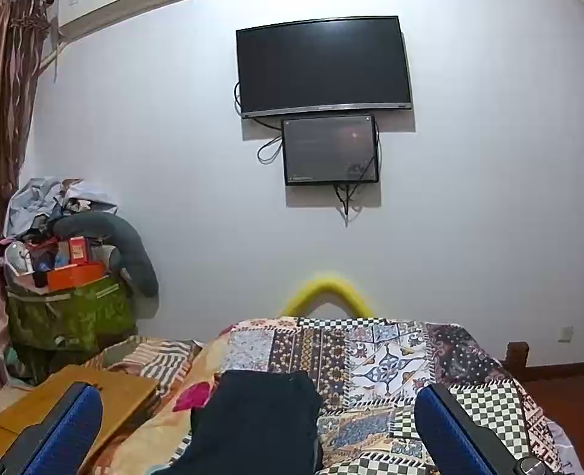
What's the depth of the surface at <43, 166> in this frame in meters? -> 1.86 meters
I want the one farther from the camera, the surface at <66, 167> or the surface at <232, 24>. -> The surface at <66, 167>
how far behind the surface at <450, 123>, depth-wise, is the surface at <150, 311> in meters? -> 0.37 meters
